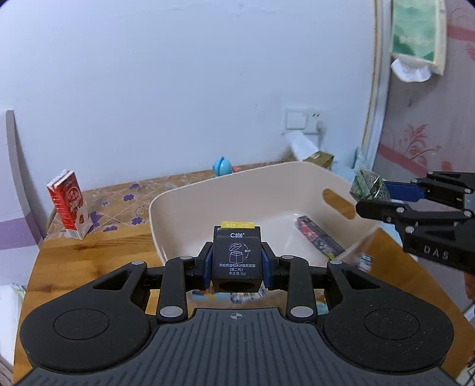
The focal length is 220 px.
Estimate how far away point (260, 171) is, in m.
0.367
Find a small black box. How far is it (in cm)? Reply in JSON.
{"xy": [236, 270], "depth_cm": 12.3}
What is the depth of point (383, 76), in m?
0.601
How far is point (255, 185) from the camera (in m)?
0.371
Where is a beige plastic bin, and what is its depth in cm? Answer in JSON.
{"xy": [269, 196], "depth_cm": 39.3}
